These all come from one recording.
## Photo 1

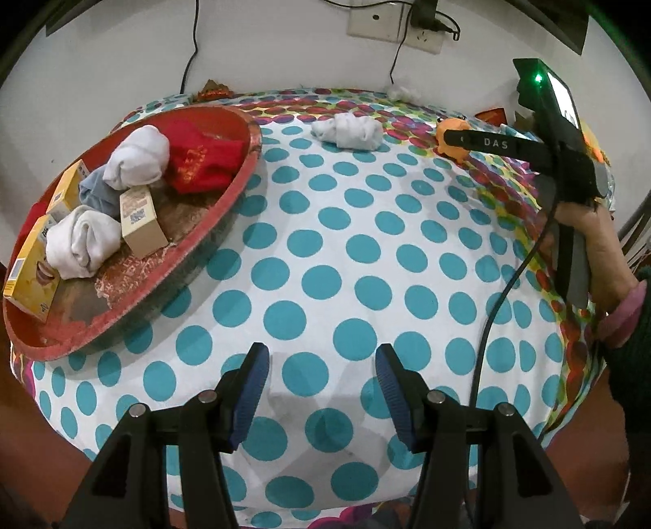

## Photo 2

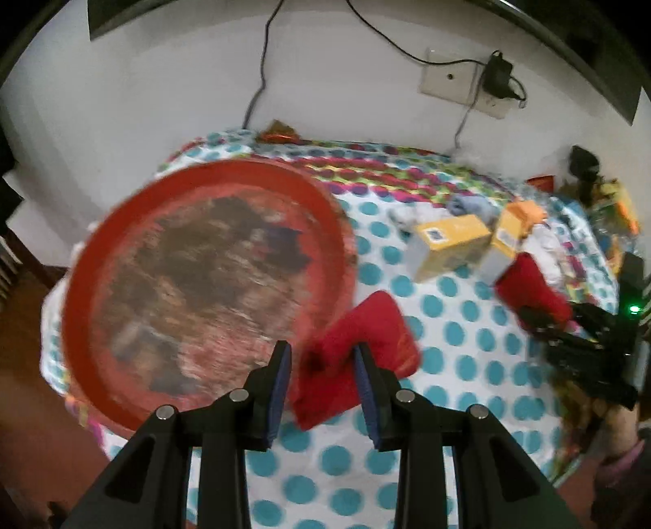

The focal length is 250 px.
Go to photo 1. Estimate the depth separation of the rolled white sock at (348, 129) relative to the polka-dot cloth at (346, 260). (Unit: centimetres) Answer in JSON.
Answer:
{"value_cm": 4.8}
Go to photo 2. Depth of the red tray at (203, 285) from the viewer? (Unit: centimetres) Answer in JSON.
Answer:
{"value_cm": 22.1}
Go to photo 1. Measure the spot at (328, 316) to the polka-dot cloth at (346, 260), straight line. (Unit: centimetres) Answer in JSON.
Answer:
{"value_cm": 4.1}
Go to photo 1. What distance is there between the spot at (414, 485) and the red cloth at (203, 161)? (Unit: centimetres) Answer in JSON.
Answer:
{"value_cm": 24.8}
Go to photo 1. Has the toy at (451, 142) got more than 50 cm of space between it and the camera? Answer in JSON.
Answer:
{"value": false}
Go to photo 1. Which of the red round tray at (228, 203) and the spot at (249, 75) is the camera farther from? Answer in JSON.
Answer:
{"value": "spot at (249, 75)"}
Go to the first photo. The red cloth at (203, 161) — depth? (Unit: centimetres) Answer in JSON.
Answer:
{"value_cm": 15.3}
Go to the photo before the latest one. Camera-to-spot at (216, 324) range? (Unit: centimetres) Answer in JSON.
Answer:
{"value_cm": 13.6}
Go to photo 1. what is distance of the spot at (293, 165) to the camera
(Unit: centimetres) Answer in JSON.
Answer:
{"value_cm": 21.3}
